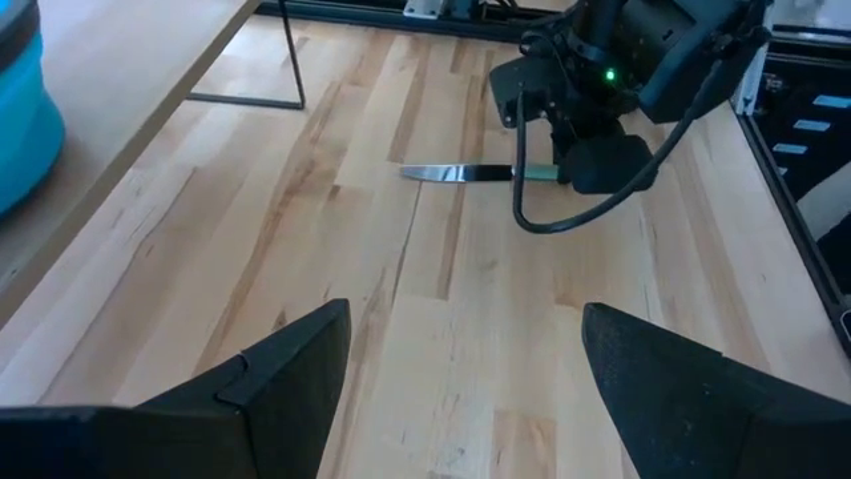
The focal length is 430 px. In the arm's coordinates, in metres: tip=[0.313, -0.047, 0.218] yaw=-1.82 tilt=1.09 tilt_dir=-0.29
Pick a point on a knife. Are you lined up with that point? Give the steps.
Knife: pixel (442, 173)
Spot straight below the gripper: below the image
Error right in the image ≈ 0.017 m
Error up in the image ≈ 0.293 m
Image right, in the arm's axes = (cos(yaw), sin(yaw)) = (cos(-1.82), sin(-1.82)) = (-0.247, -0.969)
Image up, in the arm's axes = (-sin(yaw), cos(yaw)) = (0.969, -0.247)
Move = error right × image right + error up × image up = 0.017 × (-0.247, -0.969) + 0.293 × (0.969, -0.247) = (0.280, -0.089) m
New position = tip + move = (0.313, -0.047) + (0.280, -0.089) = (0.593, -0.136) m
Distance to move = √(0.280² + (-0.089)²) = 0.294 m
Lined up (within 0.02 m)? 0.294 ≥ 0.02, so no
